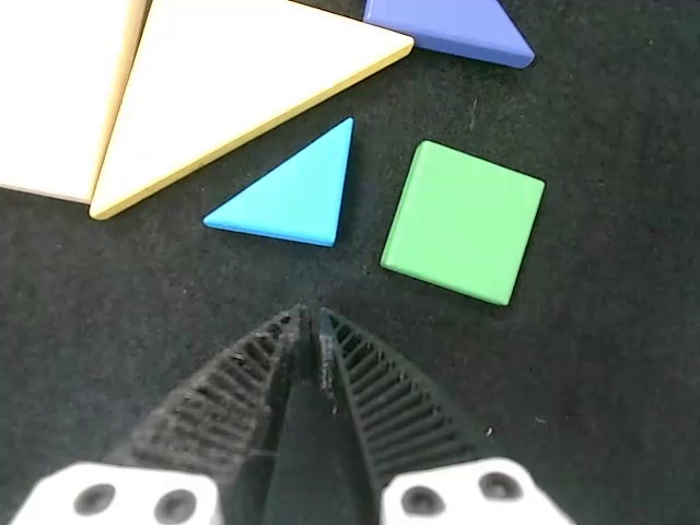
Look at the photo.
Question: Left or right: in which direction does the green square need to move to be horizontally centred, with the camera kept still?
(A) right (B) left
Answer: (B)

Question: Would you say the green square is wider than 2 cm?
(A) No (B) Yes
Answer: (B)

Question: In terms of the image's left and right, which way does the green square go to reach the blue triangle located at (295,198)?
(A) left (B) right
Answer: (A)

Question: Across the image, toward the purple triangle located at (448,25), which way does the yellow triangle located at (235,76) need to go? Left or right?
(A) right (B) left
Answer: (A)

